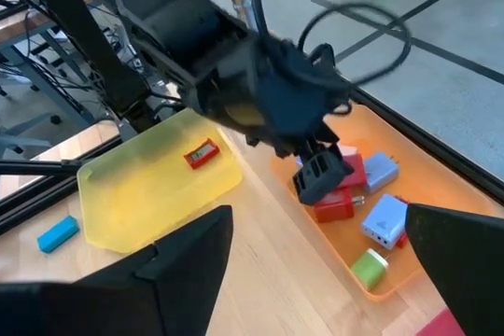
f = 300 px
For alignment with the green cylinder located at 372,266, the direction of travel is right.
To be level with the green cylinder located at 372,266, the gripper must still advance 21 cm.
